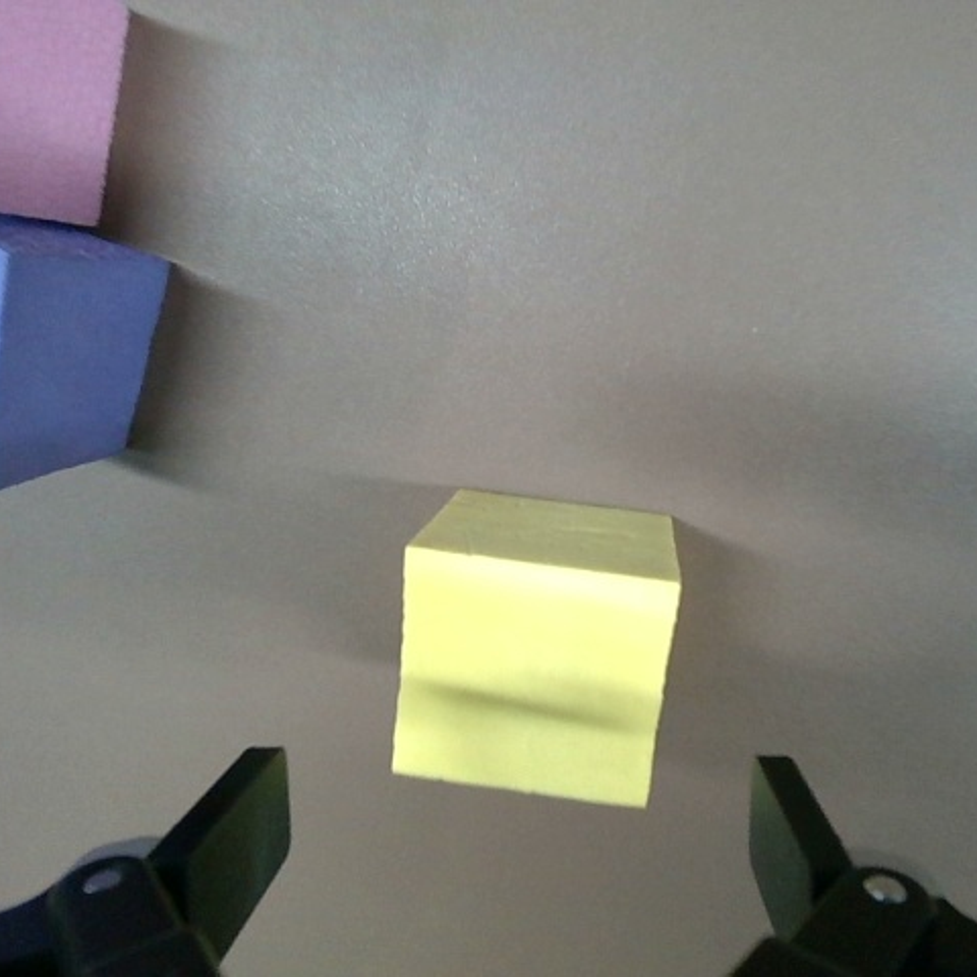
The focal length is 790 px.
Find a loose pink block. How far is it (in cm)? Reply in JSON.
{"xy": [15, 102], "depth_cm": 18.9}
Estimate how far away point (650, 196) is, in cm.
21.4
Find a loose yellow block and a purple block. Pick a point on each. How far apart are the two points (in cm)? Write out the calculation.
Loose yellow block: pixel (538, 648), depth ≈ 18.4 cm
Purple block: pixel (23, 345), depth ≈ 18.6 cm
Offset across the image ≈ 14.2 cm
Depth offset = 18.6 - 18.4 = 0.2 cm
Straight-line distance = √(offset across the image² + depth offset²) = √(14.2² + 0.2²) = 14.2 cm
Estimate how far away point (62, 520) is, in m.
0.252
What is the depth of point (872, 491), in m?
0.228
